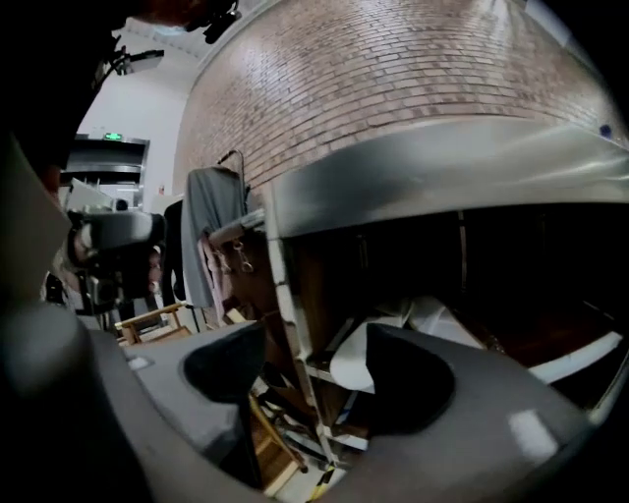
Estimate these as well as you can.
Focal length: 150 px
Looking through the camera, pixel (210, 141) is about 111 centimeters away.
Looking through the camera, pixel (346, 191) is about 13 centimeters away.
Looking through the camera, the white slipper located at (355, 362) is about 22 centimeters away.
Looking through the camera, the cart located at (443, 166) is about 9 centimeters away.
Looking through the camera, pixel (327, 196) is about 14 centimeters away.
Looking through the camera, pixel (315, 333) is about 25 centimeters away.
